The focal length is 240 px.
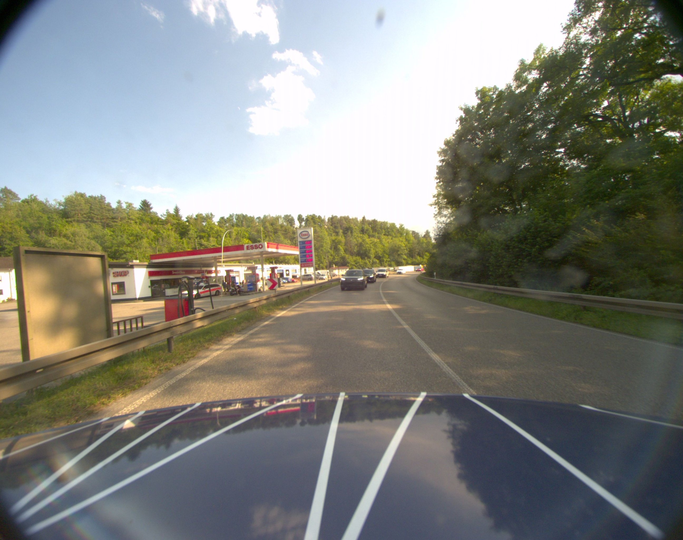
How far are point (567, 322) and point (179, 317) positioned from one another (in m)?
13.7

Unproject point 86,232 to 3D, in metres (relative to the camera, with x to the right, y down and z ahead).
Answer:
(-63.28, -9.93, 59.30)

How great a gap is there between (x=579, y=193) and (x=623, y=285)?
8527mm

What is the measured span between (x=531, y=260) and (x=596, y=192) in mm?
7863

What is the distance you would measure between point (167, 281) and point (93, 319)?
1539 inches

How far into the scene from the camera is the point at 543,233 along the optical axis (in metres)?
10.8

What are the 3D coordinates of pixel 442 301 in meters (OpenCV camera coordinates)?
(5.13, 1.47, 12.34)

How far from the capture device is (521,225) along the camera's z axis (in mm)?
12780

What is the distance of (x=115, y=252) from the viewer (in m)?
72.5

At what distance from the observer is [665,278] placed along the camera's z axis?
6.98 metres

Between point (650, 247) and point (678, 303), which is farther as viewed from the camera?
point (650, 247)

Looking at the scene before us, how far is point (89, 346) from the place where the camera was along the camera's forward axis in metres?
4.28

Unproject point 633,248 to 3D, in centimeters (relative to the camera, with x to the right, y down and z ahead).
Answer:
(1038, -86, 858)

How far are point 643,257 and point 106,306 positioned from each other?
14588 mm

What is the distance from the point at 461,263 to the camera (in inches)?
734

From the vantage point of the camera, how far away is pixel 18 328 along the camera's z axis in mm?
3319

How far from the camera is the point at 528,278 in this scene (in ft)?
36.6

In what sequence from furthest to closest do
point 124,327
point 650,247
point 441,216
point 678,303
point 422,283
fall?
point 441,216 → point 422,283 → point 650,247 → point 678,303 → point 124,327

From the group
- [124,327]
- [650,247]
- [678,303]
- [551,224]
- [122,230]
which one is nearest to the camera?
[124,327]

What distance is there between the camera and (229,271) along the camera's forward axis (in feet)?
113

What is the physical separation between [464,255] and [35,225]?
111 metres

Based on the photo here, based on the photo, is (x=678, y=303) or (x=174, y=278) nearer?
(x=678, y=303)

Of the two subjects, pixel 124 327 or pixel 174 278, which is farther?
pixel 174 278
